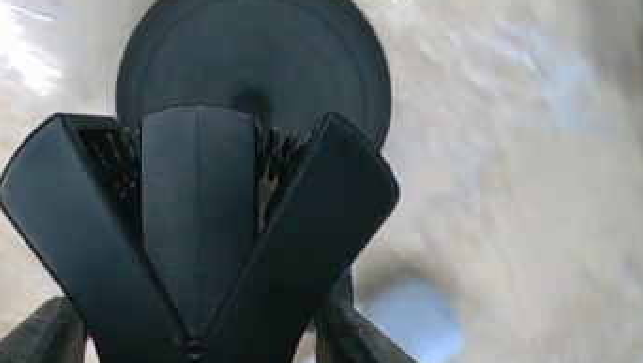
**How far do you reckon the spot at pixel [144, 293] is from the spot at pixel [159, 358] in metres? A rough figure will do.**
0.01 metres

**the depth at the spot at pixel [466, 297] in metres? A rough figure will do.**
0.43 metres

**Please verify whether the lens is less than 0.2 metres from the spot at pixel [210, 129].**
yes

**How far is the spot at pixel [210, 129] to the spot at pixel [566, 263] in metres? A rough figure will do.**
0.35 metres

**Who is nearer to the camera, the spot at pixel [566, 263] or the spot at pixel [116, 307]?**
the spot at pixel [116, 307]

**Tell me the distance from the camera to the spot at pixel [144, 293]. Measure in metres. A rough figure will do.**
0.11 metres

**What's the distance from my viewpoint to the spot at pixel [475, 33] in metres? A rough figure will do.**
0.37 metres

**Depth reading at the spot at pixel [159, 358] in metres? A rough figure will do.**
0.11 metres

